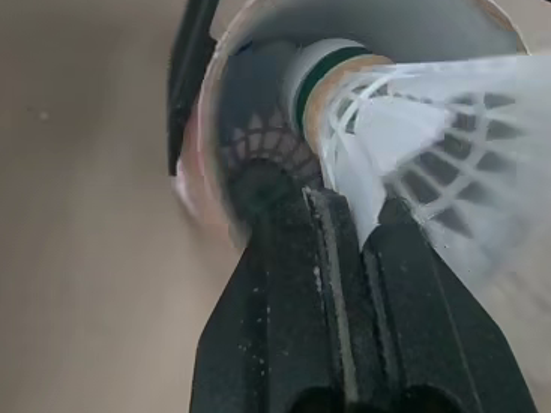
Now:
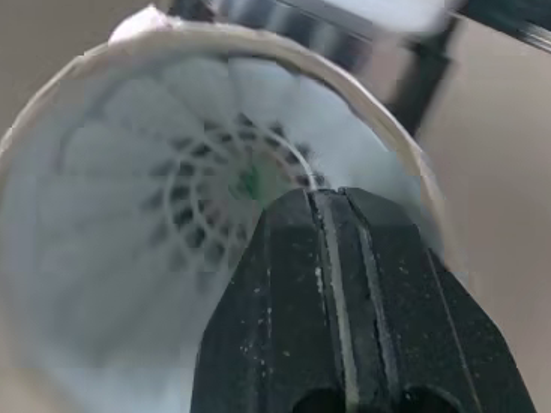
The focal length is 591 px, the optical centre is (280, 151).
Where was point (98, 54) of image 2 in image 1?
moved
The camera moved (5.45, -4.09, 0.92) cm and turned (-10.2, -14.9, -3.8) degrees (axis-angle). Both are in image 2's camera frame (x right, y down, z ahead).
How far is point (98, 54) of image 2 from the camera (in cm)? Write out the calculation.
Match in image 1: it moved, so can't triangulate
Depth ~ 8.7 cm
